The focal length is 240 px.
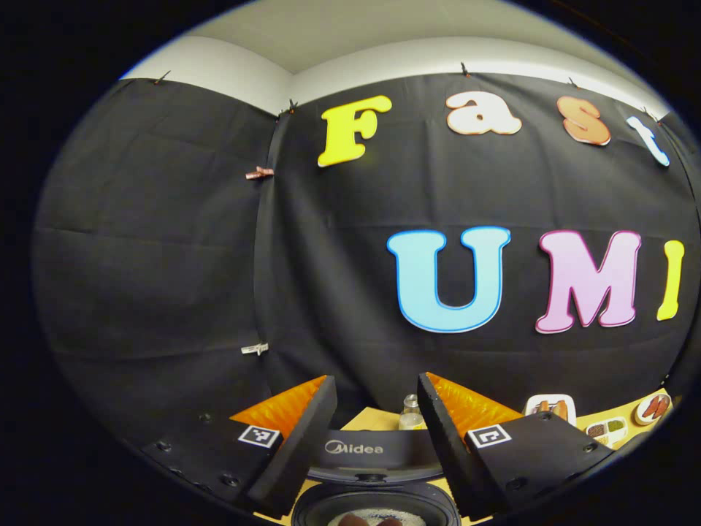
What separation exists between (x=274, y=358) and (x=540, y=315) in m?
0.875

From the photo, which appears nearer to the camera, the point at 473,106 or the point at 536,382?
the point at 536,382

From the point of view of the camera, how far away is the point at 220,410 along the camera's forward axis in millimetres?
557

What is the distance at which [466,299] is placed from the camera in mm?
534

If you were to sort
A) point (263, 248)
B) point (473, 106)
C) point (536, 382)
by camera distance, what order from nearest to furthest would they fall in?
point (536, 382)
point (473, 106)
point (263, 248)

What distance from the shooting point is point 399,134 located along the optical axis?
64.8 centimetres

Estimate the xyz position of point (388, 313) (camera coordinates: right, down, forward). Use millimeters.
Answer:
(104, 160, 635)

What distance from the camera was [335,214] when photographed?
2.390 ft

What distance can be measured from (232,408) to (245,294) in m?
0.485

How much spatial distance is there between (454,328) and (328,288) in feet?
1.262

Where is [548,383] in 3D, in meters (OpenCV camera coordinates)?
(0.531, 0.382, 0.382)

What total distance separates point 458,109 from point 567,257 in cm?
61.8

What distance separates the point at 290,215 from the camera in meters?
0.794

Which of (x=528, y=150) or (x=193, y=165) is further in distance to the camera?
(x=193, y=165)

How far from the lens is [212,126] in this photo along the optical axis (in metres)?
0.675

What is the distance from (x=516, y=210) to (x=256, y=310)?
90.8 cm

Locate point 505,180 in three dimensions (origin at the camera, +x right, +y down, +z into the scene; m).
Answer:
(0.408, -0.260, 0.491)

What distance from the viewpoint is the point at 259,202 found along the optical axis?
874 mm

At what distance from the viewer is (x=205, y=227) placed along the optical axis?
0.683m

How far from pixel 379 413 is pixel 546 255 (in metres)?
0.720

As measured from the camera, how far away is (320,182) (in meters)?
0.768

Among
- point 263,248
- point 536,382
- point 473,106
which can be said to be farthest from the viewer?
point 263,248

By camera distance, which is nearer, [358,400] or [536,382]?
[536,382]
